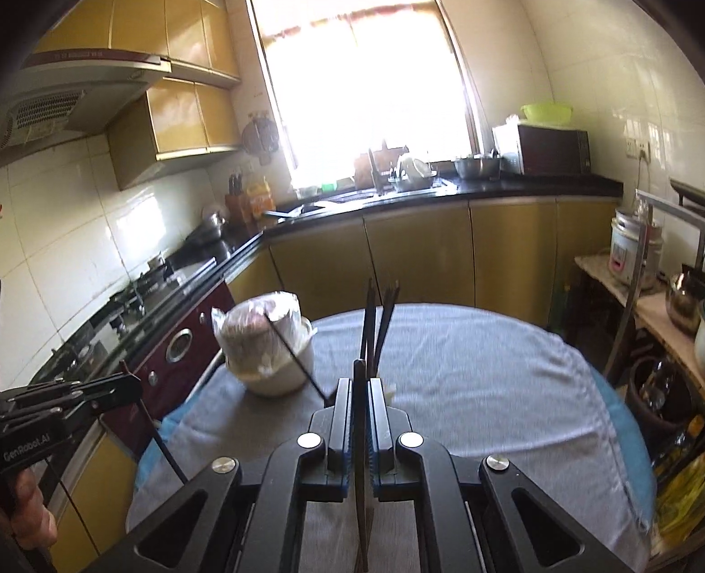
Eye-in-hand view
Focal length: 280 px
Where along the depth axis is point (469, 251), counting from the camera in metres? Reply in plain English.
=> That's 1.074 m.
Estimate the distance between the camera and point (214, 446). I need it in metres. Reply in plain English.
=> 0.396 m, roughly.
Depth-wise, which is further back, point (355, 235) or point (244, 161)? Reply in plain English.
=> The farther one is point (244, 161).
How far does point (292, 163) lie from the point of view of this shot in metres? Reply in plain English.
=> It's roughly 1.578 m from the lens.
Please determine how far apart point (292, 163) and point (208, 136) are. I need it in metres. Reply in plain English.
=> The distance is about 0.565 m.
Find the distance between point (244, 161) and point (469, 251). I need it in metres. Reply in plain English.
=> That's roughly 1.400 m.
Roughly how far is point (214, 446) from point (566, 284) in the actual scene in metres? Reply in plain English.
=> Close to 1.470 m.
